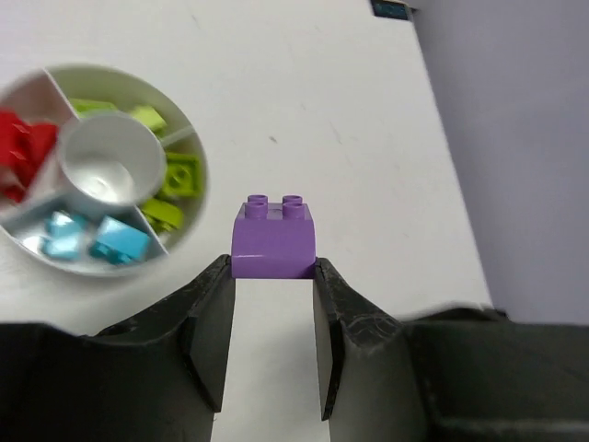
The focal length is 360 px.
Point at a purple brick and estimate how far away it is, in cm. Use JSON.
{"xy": [272, 244], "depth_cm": 14.7}
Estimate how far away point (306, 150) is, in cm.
47.8
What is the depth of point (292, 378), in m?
0.421
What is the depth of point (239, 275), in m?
0.144
